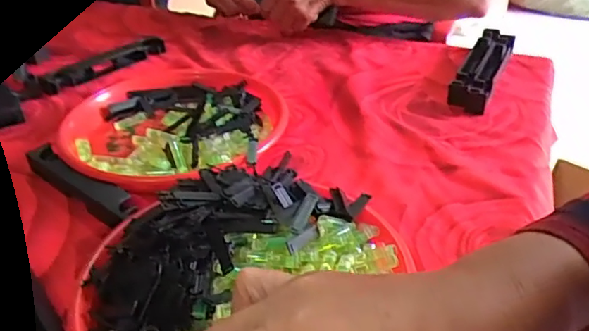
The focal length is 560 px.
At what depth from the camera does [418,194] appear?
1.812 ft

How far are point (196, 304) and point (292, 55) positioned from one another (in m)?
0.513

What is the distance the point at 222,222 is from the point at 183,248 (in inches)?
1.50

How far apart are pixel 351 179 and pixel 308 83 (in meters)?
0.218

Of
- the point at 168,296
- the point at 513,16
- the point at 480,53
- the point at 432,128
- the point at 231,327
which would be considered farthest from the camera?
the point at 513,16

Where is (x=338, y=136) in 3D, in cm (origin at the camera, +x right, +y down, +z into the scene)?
(5.1, -3.4, 64.9)

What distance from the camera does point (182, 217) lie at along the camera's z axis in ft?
1.447

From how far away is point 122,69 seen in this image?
0.787 metres

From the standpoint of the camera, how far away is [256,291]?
9.88 inches

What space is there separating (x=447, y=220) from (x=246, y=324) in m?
0.352

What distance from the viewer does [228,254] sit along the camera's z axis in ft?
1.402

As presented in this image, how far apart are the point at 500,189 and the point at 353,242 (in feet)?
0.625

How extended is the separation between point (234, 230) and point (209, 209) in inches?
1.02

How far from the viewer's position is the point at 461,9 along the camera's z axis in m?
0.890

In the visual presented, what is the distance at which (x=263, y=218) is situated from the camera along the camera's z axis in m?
0.452

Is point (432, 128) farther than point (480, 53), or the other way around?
point (480, 53)

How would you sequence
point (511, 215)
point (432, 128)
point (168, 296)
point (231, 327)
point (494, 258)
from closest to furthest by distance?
point (231, 327) < point (494, 258) < point (168, 296) < point (511, 215) < point (432, 128)

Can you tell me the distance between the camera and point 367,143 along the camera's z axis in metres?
0.627

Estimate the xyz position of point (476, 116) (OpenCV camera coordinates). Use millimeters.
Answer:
(222, -60, 684)

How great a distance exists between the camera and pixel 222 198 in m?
0.454

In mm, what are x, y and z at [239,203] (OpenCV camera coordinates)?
(-45, 31, 456)

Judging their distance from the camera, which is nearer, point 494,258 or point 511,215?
point 494,258

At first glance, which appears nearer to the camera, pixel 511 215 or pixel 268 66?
pixel 511 215
